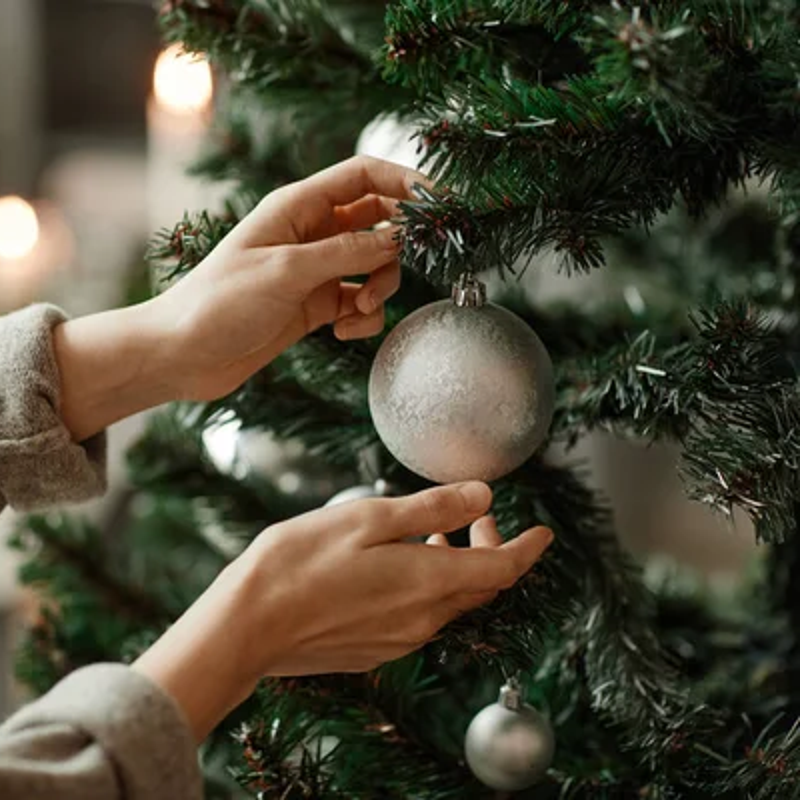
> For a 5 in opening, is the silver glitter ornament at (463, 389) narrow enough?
yes
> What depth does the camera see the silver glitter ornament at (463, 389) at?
It's 32.9 in away.
